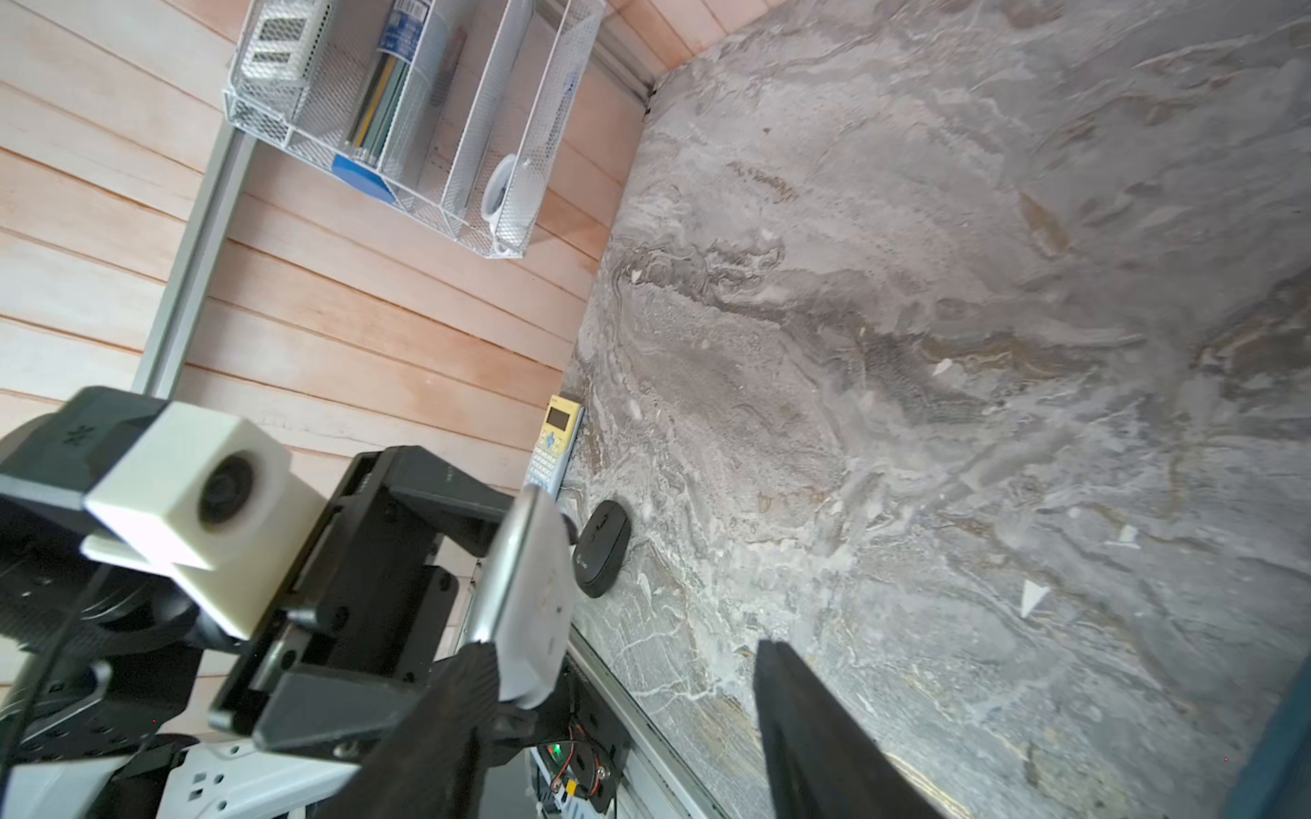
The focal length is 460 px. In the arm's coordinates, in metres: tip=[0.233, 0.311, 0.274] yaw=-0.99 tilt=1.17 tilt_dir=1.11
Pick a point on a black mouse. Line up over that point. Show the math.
Black mouse: pixel (603, 541)
Where the gripper would land: (1000, 654)
Gap right in the image ≈ -0.315 m
Gap up in the image ≈ 0.094 m
Image right, in the arm's axes = (cos(yaw), sin(yaw)) = (cos(-0.99), sin(-0.99)) = (0.549, -0.836)
Image up, in the arm's axes = (-sin(yaw), cos(yaw)) = (0.836, 0.549)
Move = gap right × image right + gap up × image up = -0.315 × (0.549, -0.836) + 0.094 × (0.836, 0.549) = (-0.094, 0.315) m
Target = tip + move = (0.233, 0.311) + (-0.094, 0.315) = (0.139, 0.626) m
Distance to move = √((-0.094)² + 0.315²) = 0.329 m
Lined up already (within 0.02 m)? 0.329 ≥ 0.02, so no
